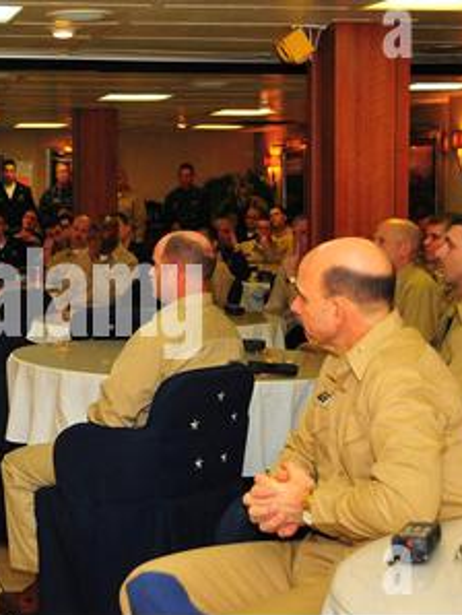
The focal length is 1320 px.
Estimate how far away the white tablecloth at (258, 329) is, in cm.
769.5
